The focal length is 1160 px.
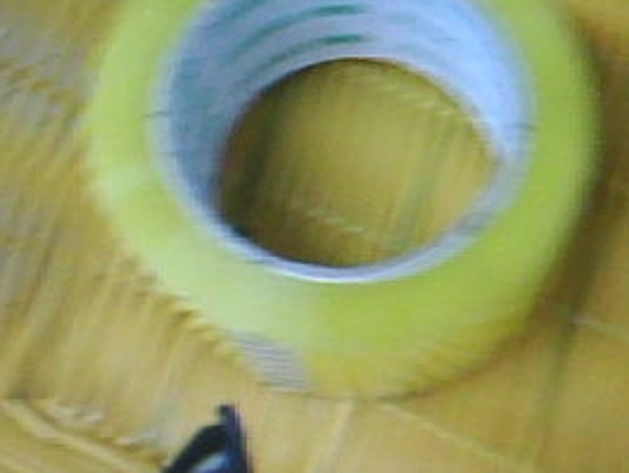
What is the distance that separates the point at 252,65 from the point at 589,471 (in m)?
0.131

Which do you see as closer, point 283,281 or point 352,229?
point 283,281

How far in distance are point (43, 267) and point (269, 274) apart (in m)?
0.076

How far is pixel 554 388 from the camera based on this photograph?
0.279m

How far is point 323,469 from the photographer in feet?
0.915

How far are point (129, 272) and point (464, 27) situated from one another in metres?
0.105

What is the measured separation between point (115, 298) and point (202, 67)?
0.063m

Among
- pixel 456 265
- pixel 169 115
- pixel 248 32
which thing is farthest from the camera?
pixel 248 32

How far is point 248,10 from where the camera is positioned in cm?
28.1

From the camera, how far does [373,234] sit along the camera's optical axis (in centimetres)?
30.1

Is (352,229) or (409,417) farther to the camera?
(352,229)

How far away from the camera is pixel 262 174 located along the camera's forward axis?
1.018ft

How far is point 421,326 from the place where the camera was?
0.241 meters

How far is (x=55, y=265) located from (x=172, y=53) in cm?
6.5

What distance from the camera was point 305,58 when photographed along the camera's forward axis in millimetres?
311

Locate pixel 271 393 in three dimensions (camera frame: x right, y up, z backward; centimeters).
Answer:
(-1.0, -3.8, -28.8)

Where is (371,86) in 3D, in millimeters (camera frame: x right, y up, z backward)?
(15, 41, -315)

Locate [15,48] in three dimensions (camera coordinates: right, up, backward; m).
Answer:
(-0.071, 0.045, -0.288)

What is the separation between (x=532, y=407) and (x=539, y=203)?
5.8 centimetres

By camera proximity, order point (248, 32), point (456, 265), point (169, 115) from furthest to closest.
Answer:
point (248, 32)
point (169, 115)
point (456, 265)

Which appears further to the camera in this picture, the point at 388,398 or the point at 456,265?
the point at 388,398

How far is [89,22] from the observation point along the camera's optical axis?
0.997 feet

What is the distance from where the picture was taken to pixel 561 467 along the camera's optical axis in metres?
0.272
